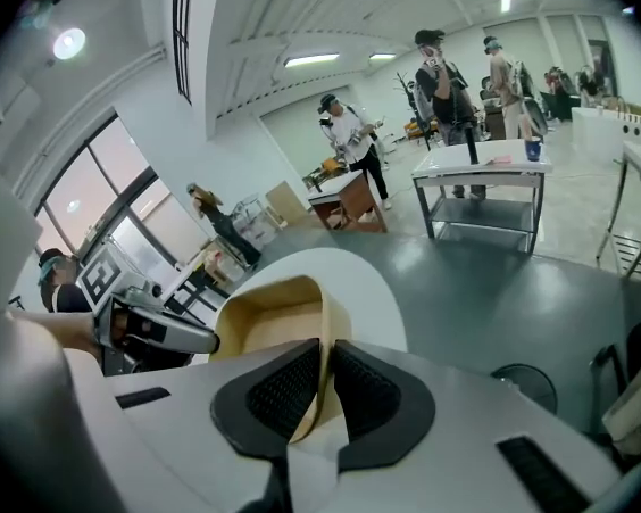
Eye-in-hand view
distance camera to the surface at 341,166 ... 3.97 metres
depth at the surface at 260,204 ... 3.44 metres
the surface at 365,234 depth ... 1.56 metres
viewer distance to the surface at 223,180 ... 3.16 metres
